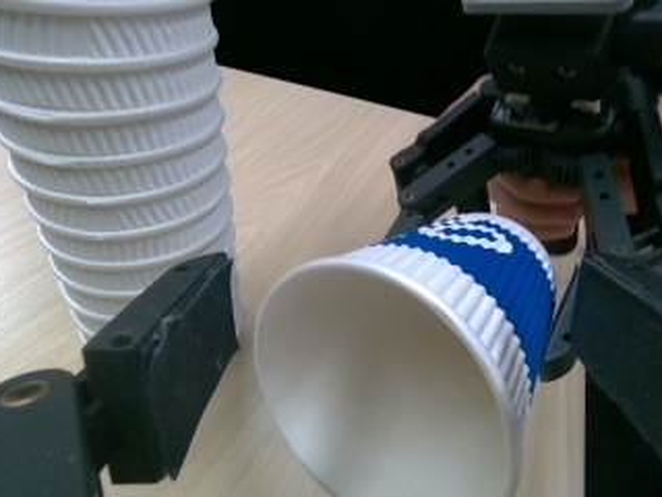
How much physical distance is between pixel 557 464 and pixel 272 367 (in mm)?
158

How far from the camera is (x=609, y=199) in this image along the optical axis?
6.07 inches

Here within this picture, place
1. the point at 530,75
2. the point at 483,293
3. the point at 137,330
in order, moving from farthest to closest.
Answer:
the point at 530,75
the point at 483,293
the point at 137,330

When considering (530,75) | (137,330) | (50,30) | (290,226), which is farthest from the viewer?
(290,226)

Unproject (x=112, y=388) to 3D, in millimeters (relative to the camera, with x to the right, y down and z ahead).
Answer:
(-31, 20, 66)

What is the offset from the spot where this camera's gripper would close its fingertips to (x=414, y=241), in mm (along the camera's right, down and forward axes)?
(4, -8, 1)

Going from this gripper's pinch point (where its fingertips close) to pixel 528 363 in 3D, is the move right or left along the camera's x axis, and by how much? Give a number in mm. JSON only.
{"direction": "right", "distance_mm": 27}

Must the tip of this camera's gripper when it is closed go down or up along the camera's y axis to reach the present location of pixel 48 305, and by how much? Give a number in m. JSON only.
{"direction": "down", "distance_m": 0.025}

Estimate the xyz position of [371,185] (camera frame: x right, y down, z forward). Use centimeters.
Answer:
(3.7, -5.6, 39.9)

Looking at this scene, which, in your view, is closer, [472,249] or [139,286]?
[472,249]

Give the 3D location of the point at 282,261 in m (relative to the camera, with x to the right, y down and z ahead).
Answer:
(-0.032, 0.009, 0.302)

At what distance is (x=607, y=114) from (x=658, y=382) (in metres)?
0.14

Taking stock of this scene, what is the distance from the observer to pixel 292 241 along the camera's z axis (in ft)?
1.06

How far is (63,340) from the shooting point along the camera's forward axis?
239mm

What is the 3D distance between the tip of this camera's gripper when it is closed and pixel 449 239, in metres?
0.02

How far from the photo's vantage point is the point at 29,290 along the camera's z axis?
0.872 ft

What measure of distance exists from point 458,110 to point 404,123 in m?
0.34

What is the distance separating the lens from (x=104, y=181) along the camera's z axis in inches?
6.06

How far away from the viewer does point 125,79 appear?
13.8 cm

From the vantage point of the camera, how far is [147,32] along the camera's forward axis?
135 mm

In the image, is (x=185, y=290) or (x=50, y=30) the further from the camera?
(x=50, y=30)

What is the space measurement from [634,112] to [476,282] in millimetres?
124

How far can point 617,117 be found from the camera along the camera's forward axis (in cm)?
16.9

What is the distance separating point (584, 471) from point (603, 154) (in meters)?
0.15

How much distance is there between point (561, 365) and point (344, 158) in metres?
0.33

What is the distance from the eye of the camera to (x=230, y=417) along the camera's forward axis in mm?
210

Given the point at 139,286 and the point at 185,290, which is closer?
the point at 185,290
